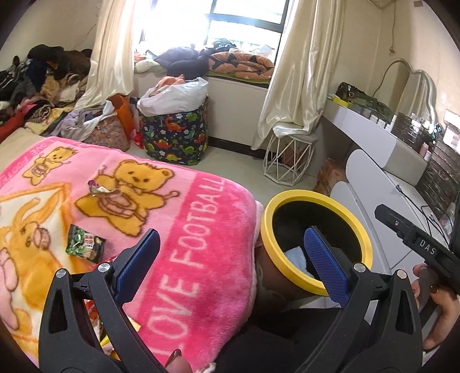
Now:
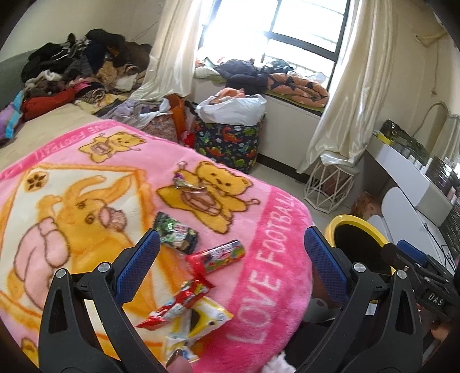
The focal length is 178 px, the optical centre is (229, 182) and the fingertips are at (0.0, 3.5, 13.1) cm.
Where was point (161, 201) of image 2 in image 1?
[79, 212]
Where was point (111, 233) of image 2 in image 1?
[40, 253]
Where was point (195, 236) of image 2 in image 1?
[101, 244]
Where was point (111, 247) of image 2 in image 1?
[40, 266]
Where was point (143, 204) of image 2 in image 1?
[63, 218]
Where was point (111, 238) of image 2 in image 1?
[40, 257]
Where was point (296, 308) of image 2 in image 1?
[224, 314]
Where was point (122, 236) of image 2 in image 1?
[47, 254]
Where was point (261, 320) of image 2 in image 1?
[176, 330]
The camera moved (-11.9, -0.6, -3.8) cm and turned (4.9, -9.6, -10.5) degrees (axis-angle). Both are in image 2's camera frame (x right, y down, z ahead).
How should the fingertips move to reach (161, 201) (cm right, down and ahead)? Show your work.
Match in image 1: (79, 212)
Lens distortion: too large to triangulate
Depth: about 32.2 cm
Right of the camera: about -13.1 cm
Down from the camera: about 3.7 cm
From the fingertips = (right, down, depth) - fingertips = (-13.1, 3.7, 32.2) - (0.0, 3.5, 13.1) = (-13.1, 0.2, 19.1) cm
If I closed now, would that point be between the fingertips? no
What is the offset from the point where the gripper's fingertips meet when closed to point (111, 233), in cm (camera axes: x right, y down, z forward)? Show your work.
Match in image 1: (40, 253)
Lens distortion: too large to triangulate
Depth: about 22.3 cm
Right of the camera: about -18.4 cm
Down from the camera: about 8.0 cm
From the fingertips = (right, down, depth) - fingertips = (-18.4, 8.0, 22.3) - (0.0, 3.5, 13.1) = (-18.4, 4.5, 9.2) cm
If I closed now, would that point be between the fingertips? no
